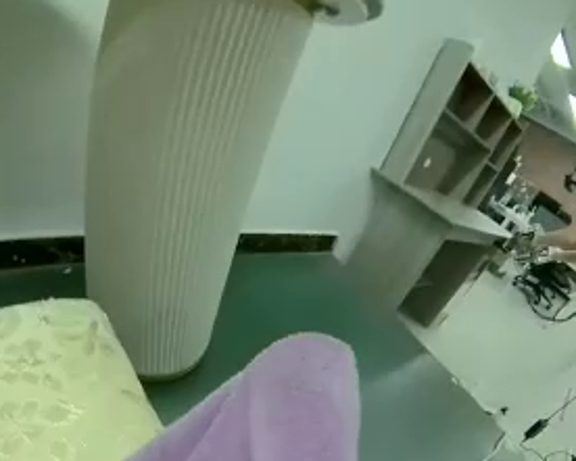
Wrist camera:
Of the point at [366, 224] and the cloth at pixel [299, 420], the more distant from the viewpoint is the point at [366, 224].
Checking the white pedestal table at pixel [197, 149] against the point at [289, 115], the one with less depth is the white pedestal table at pixel [197, 149].
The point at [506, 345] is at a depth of 202.6 cm.
